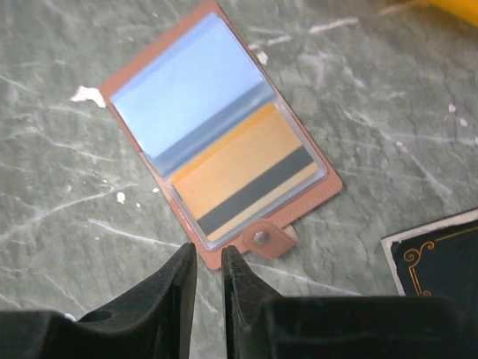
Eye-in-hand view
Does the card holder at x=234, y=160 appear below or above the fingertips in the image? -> The card holder at x=234, y=160 appears above the fingertips in the image.
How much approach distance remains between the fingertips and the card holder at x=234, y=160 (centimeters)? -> The card holder at x=234, y=160 is 8.9 centimeters ahead.
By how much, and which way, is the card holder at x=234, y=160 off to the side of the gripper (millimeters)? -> From here, 11 millimeters to the right.
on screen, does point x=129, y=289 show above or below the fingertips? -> Point x=129, y=289 appears below the fingertips in the photo.
